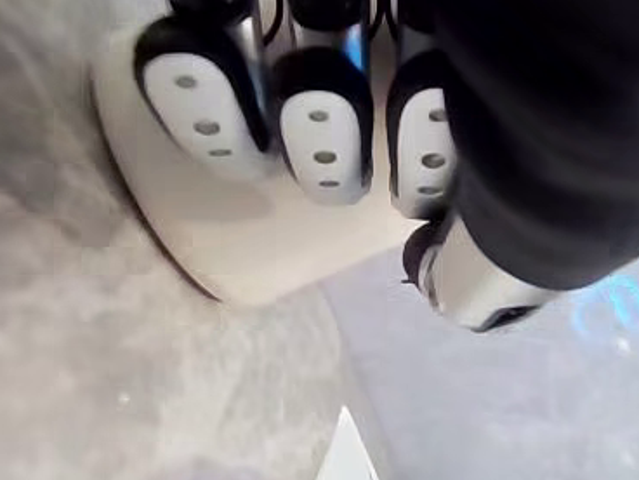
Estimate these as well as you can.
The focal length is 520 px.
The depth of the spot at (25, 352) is 3.1 in.
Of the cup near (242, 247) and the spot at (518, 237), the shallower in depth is the spot at (518, 237).
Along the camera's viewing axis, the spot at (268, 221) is 5.4 in out.
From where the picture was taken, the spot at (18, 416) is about 2.9 in away.
